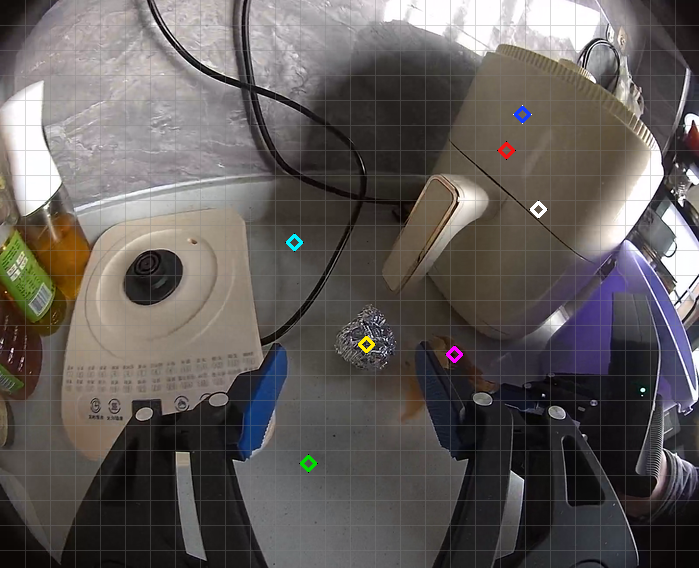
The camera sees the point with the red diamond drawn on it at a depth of 0.163 metres.
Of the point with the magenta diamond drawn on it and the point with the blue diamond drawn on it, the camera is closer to the point with the blue diamond drawn on it.
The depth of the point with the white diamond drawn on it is 0.155 metres.
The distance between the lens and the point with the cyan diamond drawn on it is 0.275 metres.
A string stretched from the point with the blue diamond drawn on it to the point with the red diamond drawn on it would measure 0.034 metres.
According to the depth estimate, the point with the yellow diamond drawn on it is 0.180 metres from the camera.
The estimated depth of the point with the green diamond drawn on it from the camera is 0.147 metres.
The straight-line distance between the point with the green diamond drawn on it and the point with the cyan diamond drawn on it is 0.207 metres.
